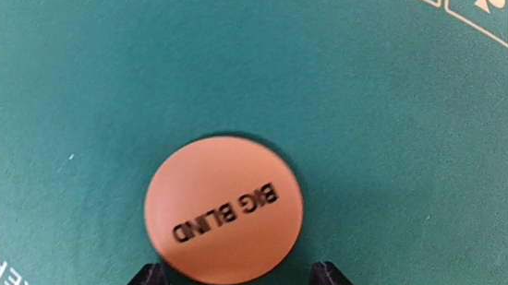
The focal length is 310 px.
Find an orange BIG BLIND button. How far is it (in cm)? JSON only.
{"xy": [223, 203], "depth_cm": 9.3}
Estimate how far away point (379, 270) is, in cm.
9.6
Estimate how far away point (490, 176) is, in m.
0.098
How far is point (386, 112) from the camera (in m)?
0.098
